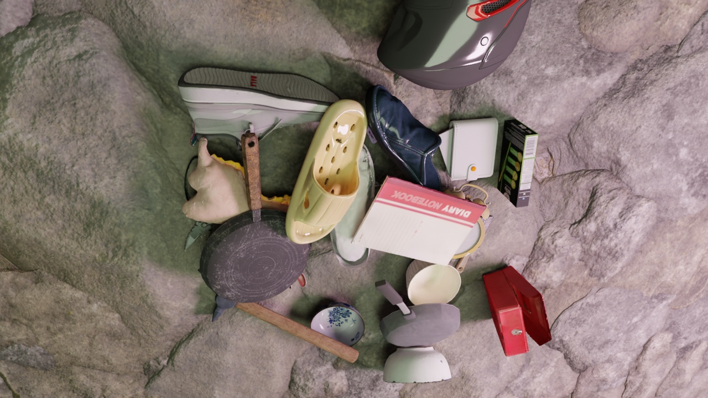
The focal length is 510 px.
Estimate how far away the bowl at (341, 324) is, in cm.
107.9
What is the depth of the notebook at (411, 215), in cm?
92.3
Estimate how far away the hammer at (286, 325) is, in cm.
103.5
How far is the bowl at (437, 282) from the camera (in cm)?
107.0
